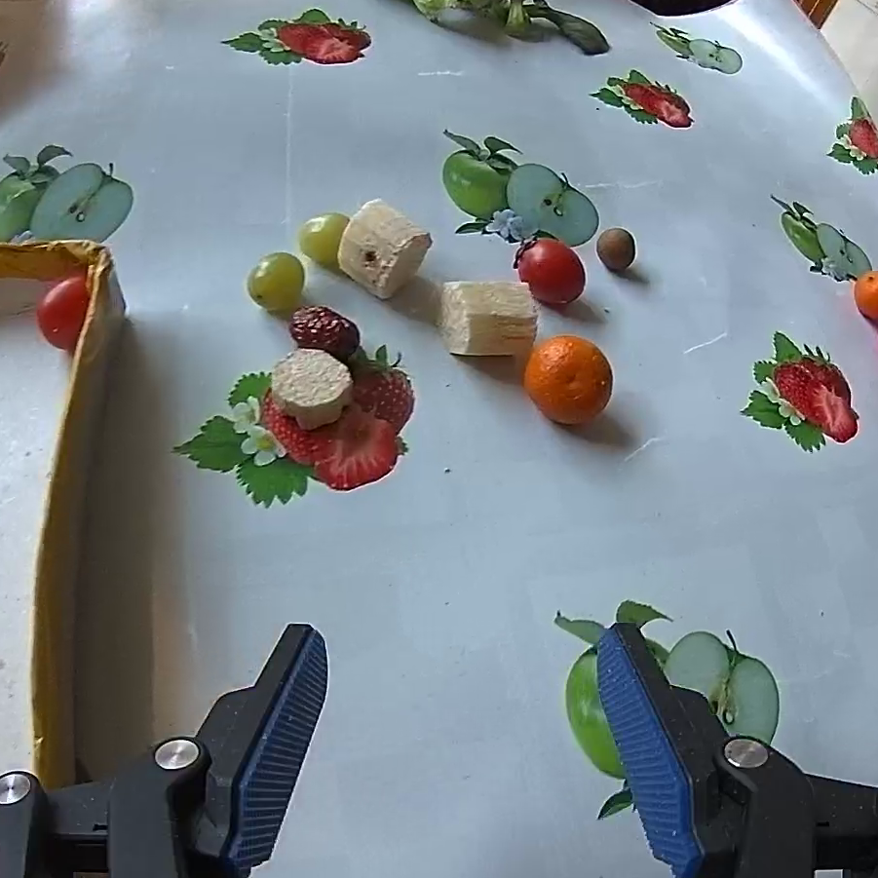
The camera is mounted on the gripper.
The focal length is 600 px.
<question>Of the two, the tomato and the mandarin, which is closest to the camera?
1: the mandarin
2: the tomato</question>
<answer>1</answer>
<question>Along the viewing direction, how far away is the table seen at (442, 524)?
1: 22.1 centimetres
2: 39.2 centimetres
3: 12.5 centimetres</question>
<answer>1</answer>
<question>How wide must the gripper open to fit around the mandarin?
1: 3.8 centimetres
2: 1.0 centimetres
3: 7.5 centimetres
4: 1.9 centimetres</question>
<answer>1</answer>
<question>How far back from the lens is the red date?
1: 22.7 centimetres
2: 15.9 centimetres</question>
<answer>1</answer>
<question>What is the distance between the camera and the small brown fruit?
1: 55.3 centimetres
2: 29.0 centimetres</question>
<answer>2</answer>
